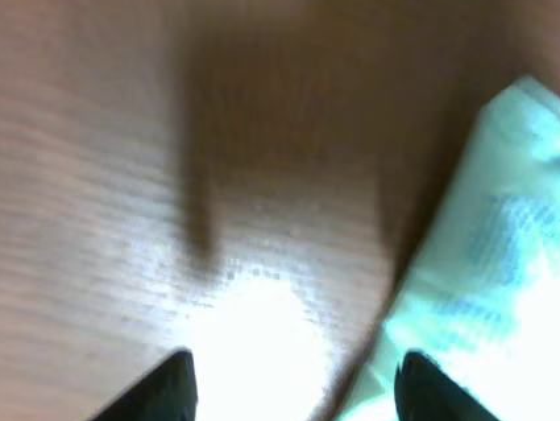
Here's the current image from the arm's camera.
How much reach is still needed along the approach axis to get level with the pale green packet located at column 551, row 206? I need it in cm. I'd say 2.1 cm.
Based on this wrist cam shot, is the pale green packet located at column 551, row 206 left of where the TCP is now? no
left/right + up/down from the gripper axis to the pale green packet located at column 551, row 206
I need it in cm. It's 6.2 cm right and 3.1 cm up.
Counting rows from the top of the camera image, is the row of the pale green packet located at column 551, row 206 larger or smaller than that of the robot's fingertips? The row number is smaller for the pale green packet located at column 551, row 206.
